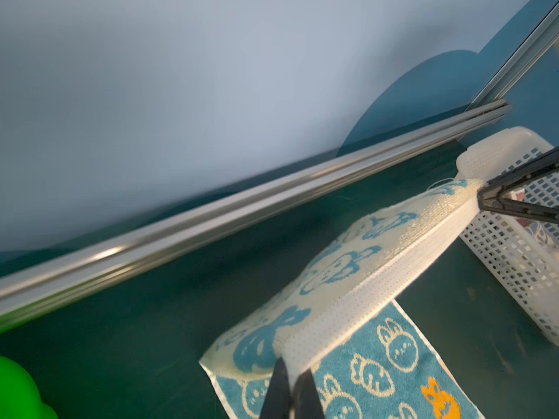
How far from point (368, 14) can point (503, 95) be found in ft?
1.652

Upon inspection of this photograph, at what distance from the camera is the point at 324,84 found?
26.9cm

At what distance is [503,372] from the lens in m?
0.305

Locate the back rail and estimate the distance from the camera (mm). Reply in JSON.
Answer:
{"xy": [212, 217], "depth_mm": 277}

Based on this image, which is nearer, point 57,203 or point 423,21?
point 57,203

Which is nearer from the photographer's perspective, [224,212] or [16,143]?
[16,143]

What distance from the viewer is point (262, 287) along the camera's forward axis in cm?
31.2

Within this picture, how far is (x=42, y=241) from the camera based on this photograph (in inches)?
9.29

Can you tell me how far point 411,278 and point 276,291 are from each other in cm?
22.7

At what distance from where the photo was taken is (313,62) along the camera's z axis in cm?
23.9

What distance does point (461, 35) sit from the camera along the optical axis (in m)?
0.324

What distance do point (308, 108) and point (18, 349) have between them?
15.39 inches

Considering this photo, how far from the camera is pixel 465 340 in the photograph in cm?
31.9

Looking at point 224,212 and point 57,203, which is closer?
point 57,203

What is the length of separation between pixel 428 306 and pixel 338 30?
35.6 centimetres

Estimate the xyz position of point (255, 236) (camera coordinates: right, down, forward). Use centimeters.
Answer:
(-3.4, 3.8, 34.6)

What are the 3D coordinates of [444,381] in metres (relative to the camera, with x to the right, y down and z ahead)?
(0.219, 0.212, 0.289)

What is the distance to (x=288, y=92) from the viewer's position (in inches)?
9.91
